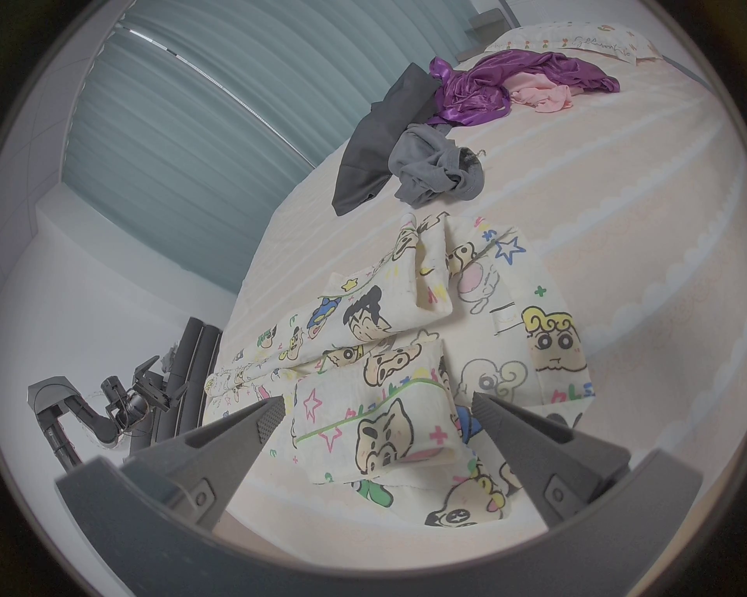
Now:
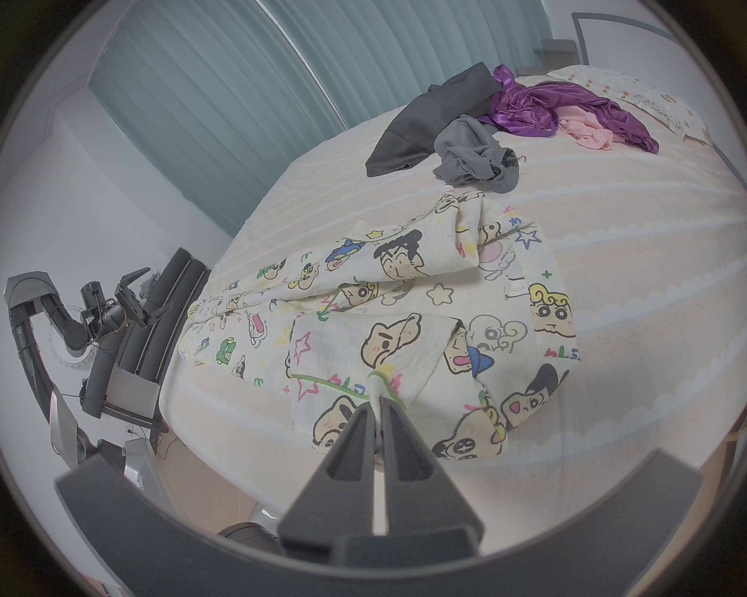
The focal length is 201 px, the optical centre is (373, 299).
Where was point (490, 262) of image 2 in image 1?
[472, 290]
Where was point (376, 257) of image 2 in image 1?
[345, 322]
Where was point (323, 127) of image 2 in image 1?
[293, 172]
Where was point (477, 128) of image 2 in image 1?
[426, 136]
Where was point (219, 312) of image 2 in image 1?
[230, 387]
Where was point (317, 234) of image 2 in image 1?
[302, 291]
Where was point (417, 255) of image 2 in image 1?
[380, 319]
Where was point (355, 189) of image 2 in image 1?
[328, 233]
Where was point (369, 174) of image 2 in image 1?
[338, 213]
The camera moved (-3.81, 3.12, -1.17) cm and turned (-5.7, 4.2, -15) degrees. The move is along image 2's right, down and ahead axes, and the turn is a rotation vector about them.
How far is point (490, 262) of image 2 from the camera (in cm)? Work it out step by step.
In image 1: (472, 290)
Lens distortion: too large to triangulate
Depth ≈ 16.3 cm
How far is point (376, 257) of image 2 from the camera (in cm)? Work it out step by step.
In image 1: (345, 322)
Lens distortion: small
Without the rotation = (345, 322) rotated by (5.7, -4.2, 15) degrees = (328, 292)
Disparity in x = 328 − 376 = -48 px
Pixels from centre = 328 − 373 = -45 px
Depth = (focal length × move right − pixels from centre × move ahead) ÷ disparity = (201 × (-3.81) − (-45) × (-1.17)) ÷ (-48) = (-765.81 − 52.65) ÷ (-48) = -818.46 ÷ (-48) = 17.1 cm
